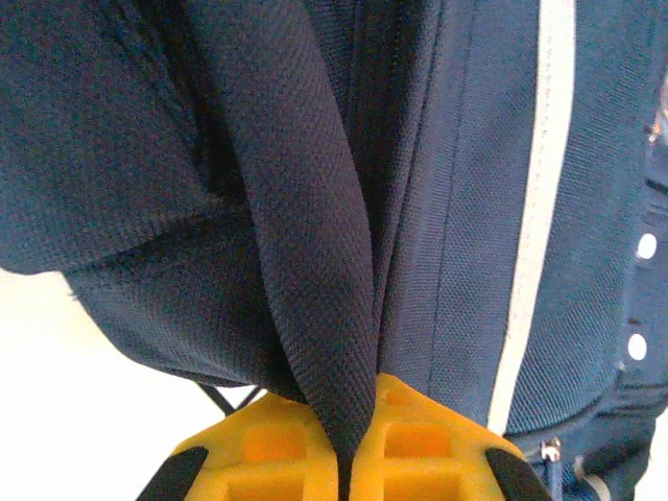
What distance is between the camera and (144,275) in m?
0.073

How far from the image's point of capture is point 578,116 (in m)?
0.126

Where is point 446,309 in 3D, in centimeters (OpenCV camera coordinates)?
(3.1, 1.5, 11.2)

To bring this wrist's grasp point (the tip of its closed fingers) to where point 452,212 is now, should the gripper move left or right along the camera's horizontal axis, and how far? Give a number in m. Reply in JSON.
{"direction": "right", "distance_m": 0.030}

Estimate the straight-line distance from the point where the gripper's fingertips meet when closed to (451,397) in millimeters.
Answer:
42

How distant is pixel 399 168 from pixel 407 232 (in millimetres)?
14

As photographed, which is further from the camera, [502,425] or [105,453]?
[502,425]

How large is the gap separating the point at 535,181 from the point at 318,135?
0.081 m

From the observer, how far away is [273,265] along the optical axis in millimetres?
68

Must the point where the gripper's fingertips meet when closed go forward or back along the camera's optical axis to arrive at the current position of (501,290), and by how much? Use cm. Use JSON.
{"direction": "forward", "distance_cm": 2.7}

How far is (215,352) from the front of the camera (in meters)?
0.076

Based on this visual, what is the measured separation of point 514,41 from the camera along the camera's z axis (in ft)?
0.351

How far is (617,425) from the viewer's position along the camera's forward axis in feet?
0.780

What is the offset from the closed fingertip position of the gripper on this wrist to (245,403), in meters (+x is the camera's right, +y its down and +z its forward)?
(-0.030, 0.015, 0.041)

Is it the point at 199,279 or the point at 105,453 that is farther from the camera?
the point at 105,453

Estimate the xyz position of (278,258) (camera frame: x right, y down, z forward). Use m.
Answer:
(-0.009, 0.001, 0.067)

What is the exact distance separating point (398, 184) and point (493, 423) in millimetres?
89

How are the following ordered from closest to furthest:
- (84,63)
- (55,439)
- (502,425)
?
(84,63)
(55,439)
(502,425)

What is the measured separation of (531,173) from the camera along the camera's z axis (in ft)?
0.385

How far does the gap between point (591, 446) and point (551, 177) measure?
0.610ft

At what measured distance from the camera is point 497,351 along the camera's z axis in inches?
4.92

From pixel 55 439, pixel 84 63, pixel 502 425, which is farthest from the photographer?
pixel 502 425

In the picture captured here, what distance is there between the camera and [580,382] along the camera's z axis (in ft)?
0.471

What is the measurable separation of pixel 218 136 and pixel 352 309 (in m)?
0.038

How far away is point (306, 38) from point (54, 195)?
48mm

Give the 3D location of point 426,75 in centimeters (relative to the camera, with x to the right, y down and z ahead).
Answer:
(2.0, -3.7, 8.6)

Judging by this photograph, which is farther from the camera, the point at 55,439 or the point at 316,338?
the point at 55,439
